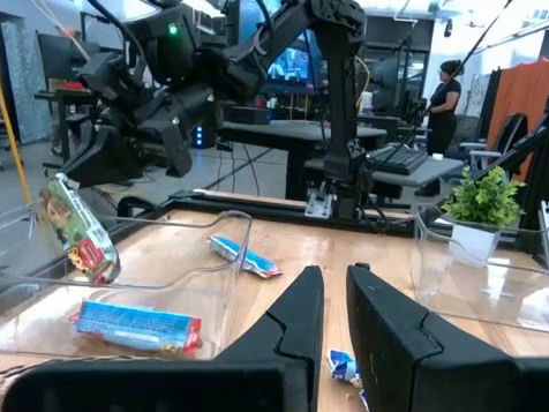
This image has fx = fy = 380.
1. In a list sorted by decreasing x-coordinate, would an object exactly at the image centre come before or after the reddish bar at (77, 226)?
Before
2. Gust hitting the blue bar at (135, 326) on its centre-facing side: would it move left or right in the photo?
Left
